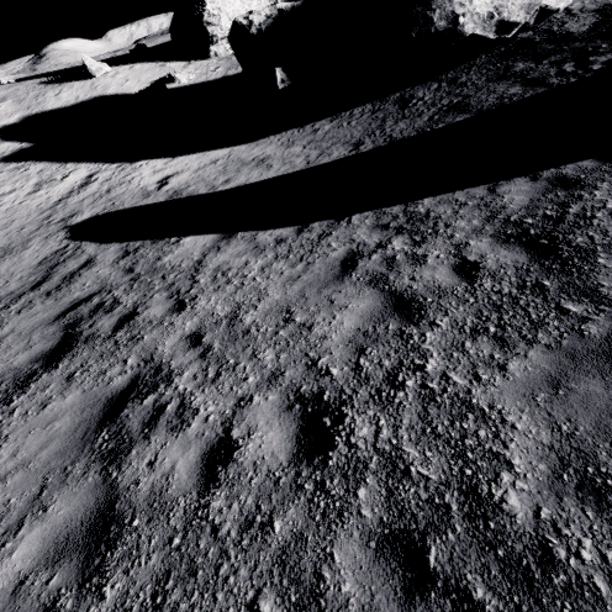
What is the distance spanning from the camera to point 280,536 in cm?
323

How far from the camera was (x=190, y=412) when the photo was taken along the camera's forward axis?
4.71 m

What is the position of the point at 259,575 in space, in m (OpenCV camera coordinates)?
(-0.34, 1.96, 3.02)

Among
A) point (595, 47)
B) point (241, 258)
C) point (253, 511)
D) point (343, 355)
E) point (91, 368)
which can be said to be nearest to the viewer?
point (253, 511)

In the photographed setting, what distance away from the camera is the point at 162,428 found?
4.60 metres

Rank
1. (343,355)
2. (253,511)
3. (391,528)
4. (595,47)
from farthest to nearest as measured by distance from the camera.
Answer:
(595,47) → (343,355) → (253,511) → (391,528)

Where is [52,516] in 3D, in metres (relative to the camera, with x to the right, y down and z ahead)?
(-2.50, 2.05, 3.96)

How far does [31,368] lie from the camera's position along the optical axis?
6518 millimetres

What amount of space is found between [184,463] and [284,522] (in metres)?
1.34

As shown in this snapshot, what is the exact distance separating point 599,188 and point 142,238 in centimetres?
1032

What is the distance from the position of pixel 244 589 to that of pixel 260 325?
3.41m

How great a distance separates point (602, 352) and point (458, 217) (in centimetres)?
378

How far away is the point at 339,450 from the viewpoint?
3.74 meters

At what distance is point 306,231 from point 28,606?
23.1ft

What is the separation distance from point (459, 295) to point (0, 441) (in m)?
6.24

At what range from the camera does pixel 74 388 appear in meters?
5.73

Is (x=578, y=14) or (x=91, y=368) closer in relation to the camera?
(x=91, y=368)

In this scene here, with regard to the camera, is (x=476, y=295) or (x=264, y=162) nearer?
(x=476, y=295)

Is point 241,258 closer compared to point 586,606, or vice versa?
point 586,606

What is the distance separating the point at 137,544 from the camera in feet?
11.5

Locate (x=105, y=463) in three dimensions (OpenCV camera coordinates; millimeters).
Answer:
(-2190, 1701, 4371)

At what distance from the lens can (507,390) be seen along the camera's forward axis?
12.4 feet

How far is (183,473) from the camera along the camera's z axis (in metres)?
4.01
